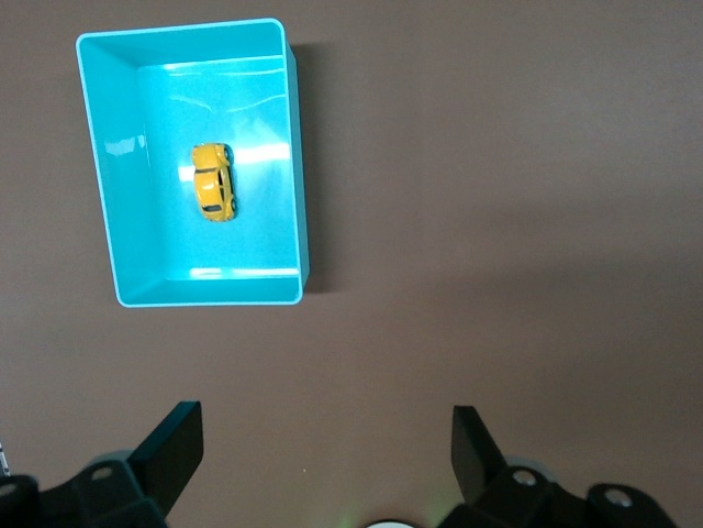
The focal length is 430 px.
<question>How far is the car at 213,182 from where the picture was taken?</question>
<answer>55.9 centimetres</answer>
<question>Depth to point 547,270, please.</question>
<answer>58.4 centimetres</answer>
<question>Need to know the nearer one: the bin at 297,165 or point 519,433.</question>
<answer>the bin at 297,165</answer>
<question>Which is the closer of the two, point 618,234 or point 237,461?</question>
<answer>point 618,234</answer>
<question>does the camera sit more than 140 centimetres from point 124,286</question>
<answer>no</answer>
<question>Find the distance between point 186,41 and the camera.</question>
<answer>49.9 centimetres</answer>
